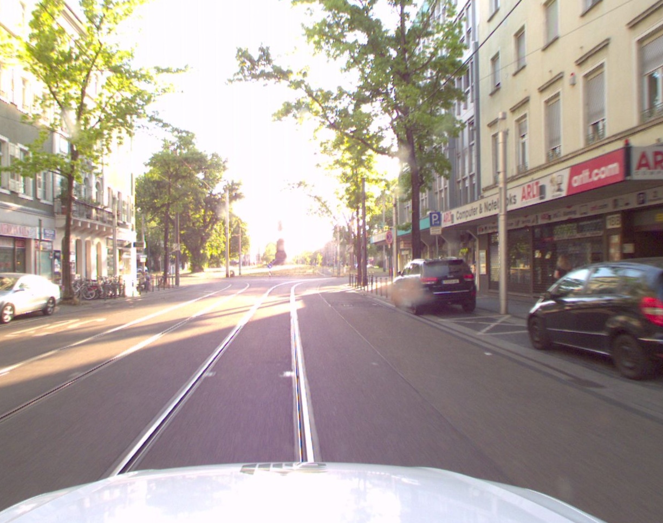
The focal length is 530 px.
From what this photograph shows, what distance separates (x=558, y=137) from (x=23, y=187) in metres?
25.1

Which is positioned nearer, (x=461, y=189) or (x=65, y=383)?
(x=65, y=383)

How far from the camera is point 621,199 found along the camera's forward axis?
15.8 meters

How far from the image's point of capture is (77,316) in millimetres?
16462

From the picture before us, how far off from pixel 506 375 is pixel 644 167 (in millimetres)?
7736

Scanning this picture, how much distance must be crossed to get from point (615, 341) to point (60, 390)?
298 inches

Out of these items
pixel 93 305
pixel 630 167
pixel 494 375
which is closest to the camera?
pixel 494 375

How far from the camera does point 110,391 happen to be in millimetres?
6304

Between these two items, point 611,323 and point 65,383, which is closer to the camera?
point 65,383

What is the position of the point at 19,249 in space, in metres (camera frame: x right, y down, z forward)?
(-16.17, -0.63, 25.41)

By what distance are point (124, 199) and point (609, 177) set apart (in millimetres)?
37144

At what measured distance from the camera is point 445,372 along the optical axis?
306 inches

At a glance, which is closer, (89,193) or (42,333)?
(42,333)

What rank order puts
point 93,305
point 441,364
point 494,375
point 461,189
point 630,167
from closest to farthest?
point 494,375, point 441,364, point 630,167, point 93,305, point 461,189

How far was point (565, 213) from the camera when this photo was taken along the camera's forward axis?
18867 mm

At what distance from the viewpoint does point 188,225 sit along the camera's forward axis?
7719 cm

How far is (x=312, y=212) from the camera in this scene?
75.5m

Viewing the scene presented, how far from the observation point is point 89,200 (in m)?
32.8

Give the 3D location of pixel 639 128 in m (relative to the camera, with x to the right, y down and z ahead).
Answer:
(8.11, -3.50, 15.07)

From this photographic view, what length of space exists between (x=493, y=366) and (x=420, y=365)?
1.10 meters

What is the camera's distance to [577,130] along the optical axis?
18252mm

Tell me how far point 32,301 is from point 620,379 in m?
16.3

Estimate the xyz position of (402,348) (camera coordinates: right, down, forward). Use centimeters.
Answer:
(124, 159, 992)
